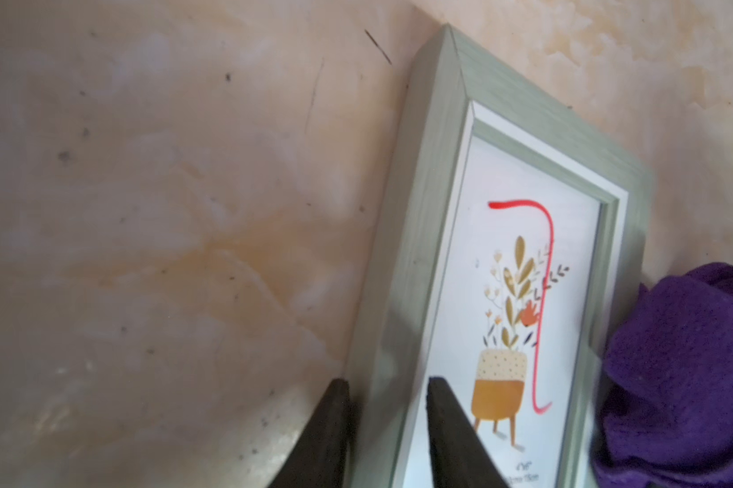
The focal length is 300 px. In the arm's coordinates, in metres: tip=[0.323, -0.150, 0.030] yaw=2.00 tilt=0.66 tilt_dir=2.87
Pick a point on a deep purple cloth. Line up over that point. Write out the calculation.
Deep purple cloth: at (706, 429)
Spot straight below the gripper: (383, 393)
Error right in the picture ~ 0.116 m
Error up in the picture ~ -0.022 m
Picture right, in the arm's axes = (cos(yaw), sin(yaw)) = (cos(2.00), sin(2.00)) = (-0.416, 0.909)
Picture up, in the arm's axes = (-sin(yaw), cos(yaw)) = (-0.909, -0.416)
Move = error right * picture right + error up * picture up = 0.116 * (-0.416, 0.909) + (-0.022) * (-0.909, -0.416) = (-0.028, 0.115) m
Goal = tip + move = (0.323, -0.150) + (-0.028, 0.115) = (0.295, -0.035) m
Length of the move = sqrt((-0.028)**2 + 0.115**2) = 0.118 m
Lined up already (within 0.02 m)? 0.118 >= 0.02, so no
